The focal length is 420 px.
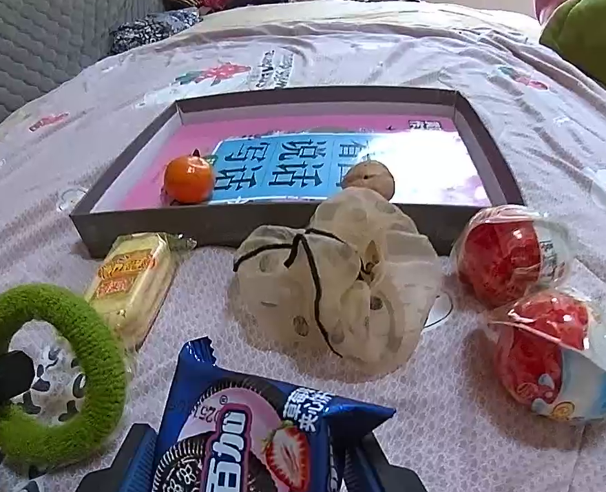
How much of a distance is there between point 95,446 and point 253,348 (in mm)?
81

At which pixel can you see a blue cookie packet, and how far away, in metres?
[249, 482], 0.087 metres

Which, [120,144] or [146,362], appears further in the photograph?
[120,144]

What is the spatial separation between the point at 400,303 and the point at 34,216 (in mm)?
315

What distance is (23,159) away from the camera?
45.2 centimetres

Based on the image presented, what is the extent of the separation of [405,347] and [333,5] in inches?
57.07

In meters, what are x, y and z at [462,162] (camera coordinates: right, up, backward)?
(0.131, 0.072, -0.327)

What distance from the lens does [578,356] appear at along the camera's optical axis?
12.6 centimetres

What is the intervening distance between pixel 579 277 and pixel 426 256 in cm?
11.2

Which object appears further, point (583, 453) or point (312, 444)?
point (583, 453)

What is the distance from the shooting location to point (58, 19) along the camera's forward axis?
3.050 feet

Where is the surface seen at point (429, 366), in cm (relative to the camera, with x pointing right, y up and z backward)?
(5.6, -5.0, -17.2)

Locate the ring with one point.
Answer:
(49, 379)

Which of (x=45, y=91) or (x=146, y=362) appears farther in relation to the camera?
(x=45, y=91)

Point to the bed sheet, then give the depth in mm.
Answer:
[600,462], 126 mm

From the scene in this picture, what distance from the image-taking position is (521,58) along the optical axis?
0.604 meters

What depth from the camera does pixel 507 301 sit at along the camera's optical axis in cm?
19.1

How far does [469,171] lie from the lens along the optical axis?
31.4cm

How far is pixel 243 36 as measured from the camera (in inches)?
32.26

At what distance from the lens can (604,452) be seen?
0.423 ft
